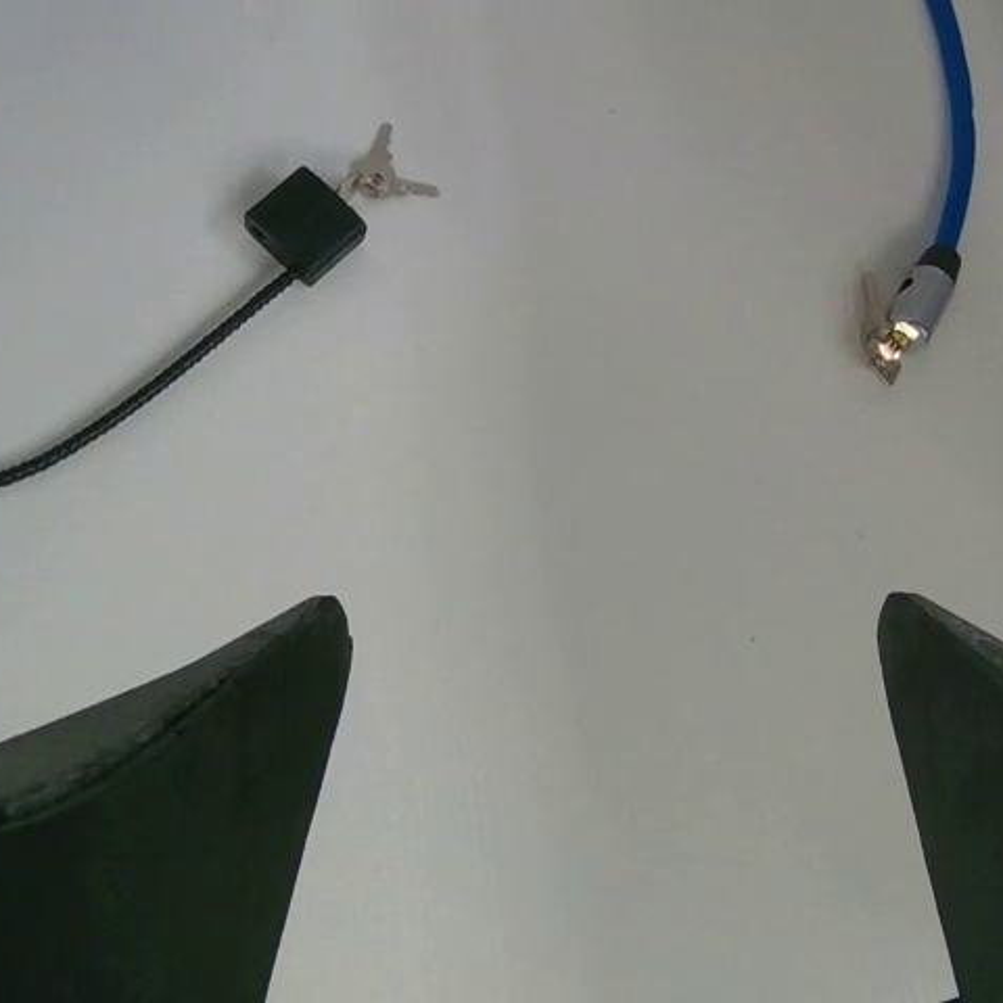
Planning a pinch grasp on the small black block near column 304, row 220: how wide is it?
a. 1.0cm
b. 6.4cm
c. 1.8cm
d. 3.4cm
d. 3.4cm
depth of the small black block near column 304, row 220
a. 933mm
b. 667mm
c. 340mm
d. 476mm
c. 340mm
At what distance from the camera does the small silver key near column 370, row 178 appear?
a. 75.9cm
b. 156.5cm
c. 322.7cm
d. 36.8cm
d. 36.8cm
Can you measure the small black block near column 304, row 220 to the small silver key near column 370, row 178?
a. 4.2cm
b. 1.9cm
a. 4.2cm
